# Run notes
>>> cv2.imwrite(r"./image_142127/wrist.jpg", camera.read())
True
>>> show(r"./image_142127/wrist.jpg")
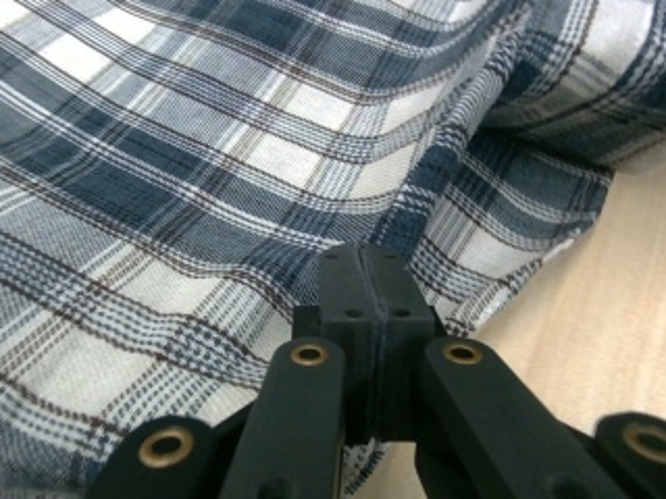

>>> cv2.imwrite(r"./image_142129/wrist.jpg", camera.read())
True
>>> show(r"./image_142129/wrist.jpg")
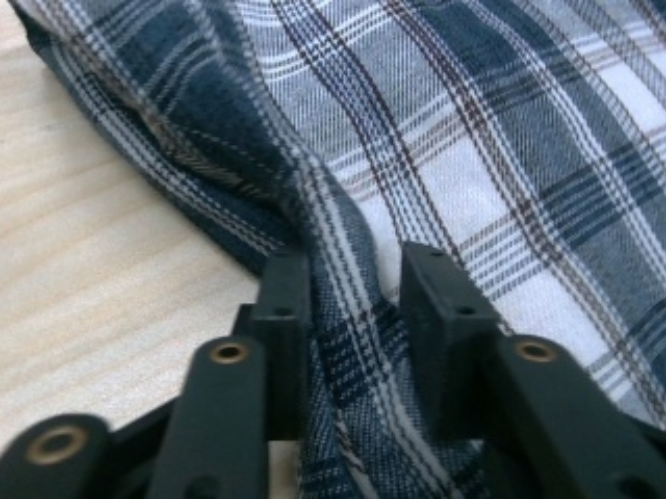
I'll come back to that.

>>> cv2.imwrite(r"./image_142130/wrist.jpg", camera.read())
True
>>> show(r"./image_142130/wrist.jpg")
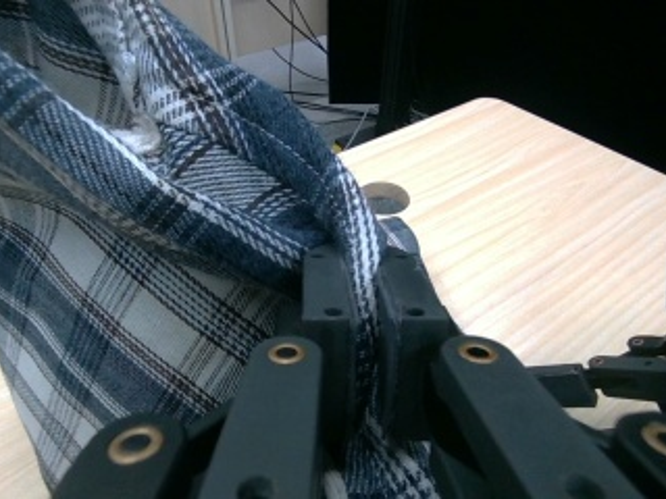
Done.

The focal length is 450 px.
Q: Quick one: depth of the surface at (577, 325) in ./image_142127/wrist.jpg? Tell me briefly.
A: Close to 6.4 inches.
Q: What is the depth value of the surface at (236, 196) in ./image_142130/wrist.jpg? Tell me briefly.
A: Depth: 4.1 inches.
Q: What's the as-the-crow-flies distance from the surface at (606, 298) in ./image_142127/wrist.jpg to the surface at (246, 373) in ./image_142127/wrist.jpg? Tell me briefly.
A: Around 5.3 inches, point to point.
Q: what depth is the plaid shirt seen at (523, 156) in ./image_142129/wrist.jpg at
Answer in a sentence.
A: It's 4.6 inches away.
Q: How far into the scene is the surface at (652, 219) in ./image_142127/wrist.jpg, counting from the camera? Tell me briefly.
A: Somewhere near 7.4 inches.
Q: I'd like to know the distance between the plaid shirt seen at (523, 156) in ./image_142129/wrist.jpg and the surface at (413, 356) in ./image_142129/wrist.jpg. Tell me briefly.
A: Approximately 2.5 inches.
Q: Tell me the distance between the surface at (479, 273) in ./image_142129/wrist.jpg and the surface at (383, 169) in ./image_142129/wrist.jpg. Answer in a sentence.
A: That's roughly 1.2 inches.
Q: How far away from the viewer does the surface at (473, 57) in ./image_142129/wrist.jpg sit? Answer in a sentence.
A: The depth is 5.4 inches.
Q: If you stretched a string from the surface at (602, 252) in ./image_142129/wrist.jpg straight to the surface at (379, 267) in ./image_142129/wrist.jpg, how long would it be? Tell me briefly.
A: ~2.0 inches
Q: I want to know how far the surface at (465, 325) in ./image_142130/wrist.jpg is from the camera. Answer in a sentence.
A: It's roughly 12.5 inches from the lens.
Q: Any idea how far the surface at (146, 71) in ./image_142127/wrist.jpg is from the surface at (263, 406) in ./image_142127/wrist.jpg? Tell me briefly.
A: Roughly 6.6 inches.
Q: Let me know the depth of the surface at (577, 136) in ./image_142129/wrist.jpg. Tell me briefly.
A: 4.9 inches or so.
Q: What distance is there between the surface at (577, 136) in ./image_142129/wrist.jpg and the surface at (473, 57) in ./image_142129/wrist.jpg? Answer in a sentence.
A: It comes to 1.5 inches.
